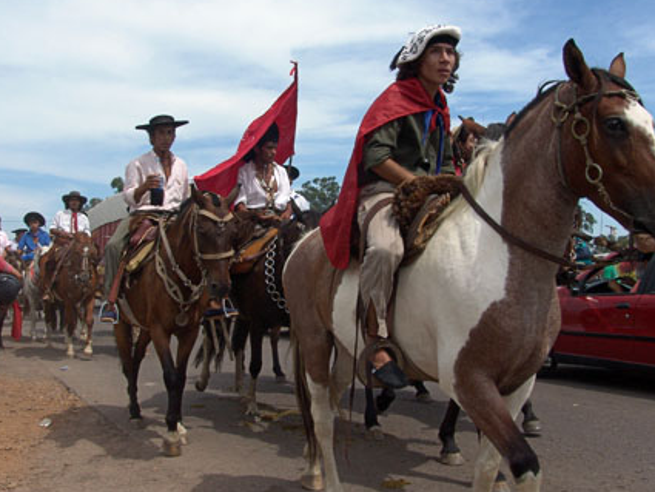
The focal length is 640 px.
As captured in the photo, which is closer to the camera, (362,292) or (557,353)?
(362,292)

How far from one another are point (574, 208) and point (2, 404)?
23.8 feet

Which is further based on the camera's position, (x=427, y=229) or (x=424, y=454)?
(x=424, y=454)

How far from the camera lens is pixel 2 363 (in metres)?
11.1

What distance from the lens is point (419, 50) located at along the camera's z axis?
3.86 metres

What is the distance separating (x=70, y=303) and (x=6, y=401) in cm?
481

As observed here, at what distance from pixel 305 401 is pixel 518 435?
2.22 m

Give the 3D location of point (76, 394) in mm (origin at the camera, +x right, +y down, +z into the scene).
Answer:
(-3296, 1936, 8394)

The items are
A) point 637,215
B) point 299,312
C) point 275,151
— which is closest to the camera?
point 637,215

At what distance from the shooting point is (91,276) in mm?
12411

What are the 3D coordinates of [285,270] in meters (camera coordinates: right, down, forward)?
(-0.32, 0.19, 4.90)

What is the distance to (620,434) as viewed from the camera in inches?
242

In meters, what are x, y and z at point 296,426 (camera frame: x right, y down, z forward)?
(-0.33, 1.90, 6.79)

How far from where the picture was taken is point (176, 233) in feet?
20.3

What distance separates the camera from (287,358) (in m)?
9.83

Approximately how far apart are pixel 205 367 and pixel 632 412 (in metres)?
5.06

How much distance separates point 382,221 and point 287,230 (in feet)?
11.1

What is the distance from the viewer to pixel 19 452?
5787 mm

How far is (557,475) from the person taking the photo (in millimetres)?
5034

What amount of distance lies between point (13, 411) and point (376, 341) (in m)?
5.64

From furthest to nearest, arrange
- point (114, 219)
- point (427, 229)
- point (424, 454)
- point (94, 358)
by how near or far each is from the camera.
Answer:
point (114, 219) > point (94, 358) > point (424, 454) > point (427, 229)

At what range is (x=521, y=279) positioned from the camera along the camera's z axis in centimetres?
299
